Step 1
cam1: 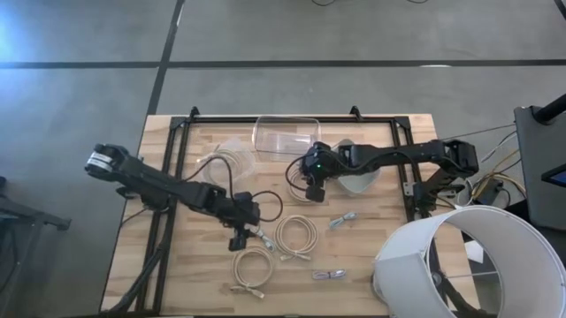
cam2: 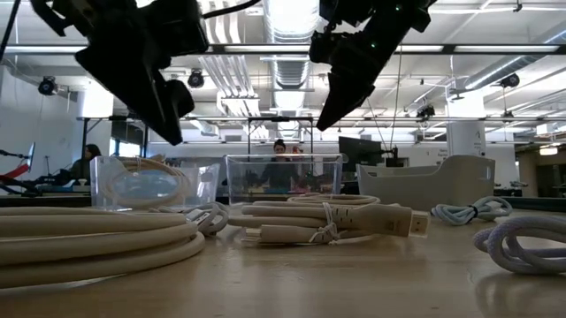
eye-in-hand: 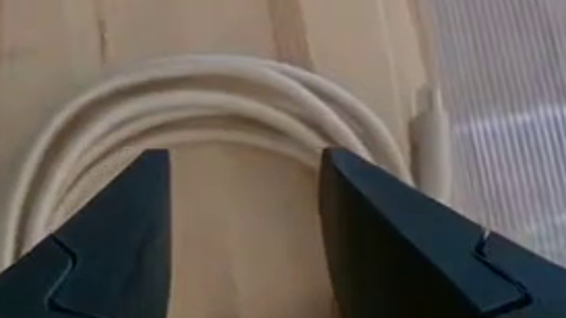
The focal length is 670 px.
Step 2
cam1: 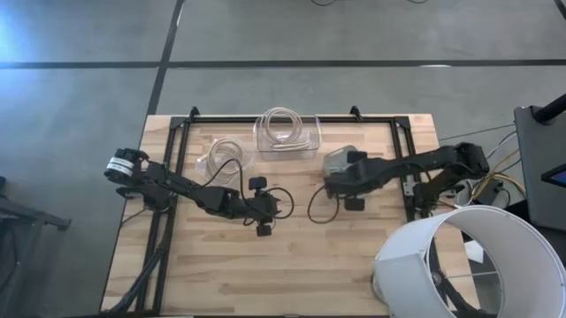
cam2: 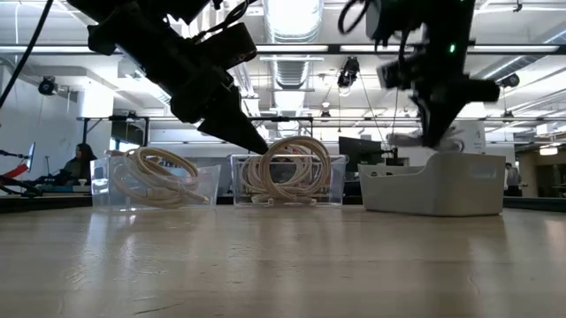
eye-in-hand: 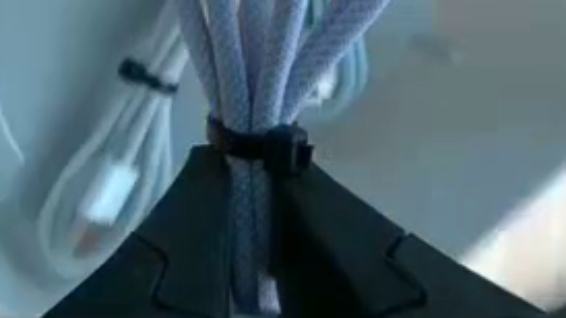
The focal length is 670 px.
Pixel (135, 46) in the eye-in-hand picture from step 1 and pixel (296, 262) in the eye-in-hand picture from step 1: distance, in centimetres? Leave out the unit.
10
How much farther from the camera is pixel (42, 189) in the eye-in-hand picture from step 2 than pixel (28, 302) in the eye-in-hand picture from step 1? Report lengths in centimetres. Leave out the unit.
14
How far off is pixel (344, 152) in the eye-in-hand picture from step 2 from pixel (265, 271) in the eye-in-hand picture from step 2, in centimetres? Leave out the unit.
14
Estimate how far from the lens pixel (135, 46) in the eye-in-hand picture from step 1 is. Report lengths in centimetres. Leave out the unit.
24
